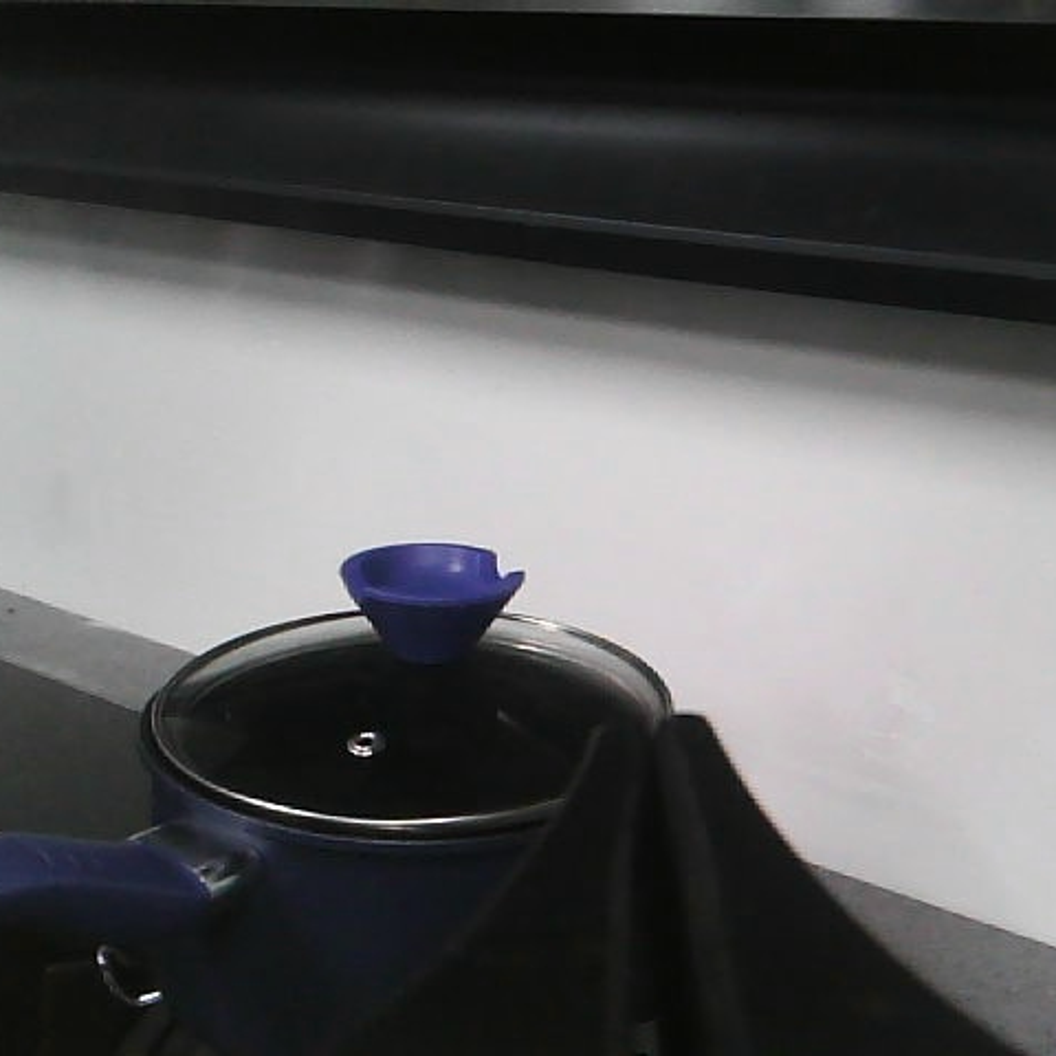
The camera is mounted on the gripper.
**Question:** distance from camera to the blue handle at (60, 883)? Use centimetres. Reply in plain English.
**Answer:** In this image, the depth of the blue handle at (60, 883) is roughly 25.0 centimetres.

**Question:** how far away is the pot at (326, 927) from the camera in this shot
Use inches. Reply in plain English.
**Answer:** The camera is separated from the pot at (326, 927) by 11.6 inches.

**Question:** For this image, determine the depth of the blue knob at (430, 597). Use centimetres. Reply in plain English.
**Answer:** Measured from the camera, the blue knob at (430, 597) is 37.7 centimetres away.

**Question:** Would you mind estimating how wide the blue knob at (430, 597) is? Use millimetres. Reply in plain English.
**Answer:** The blue knob at (430, 597) has a width of 48 millimetres.

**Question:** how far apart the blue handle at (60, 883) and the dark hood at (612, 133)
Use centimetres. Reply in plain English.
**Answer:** The 3D distance between the blue handle at (60, 883) and the dark hood at (612, 133) comes to 43.8 centimetres.

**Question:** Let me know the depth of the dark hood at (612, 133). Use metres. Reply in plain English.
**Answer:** The estimated depth of the dark hood at (612, 133) from the camera is 0.566 metres.

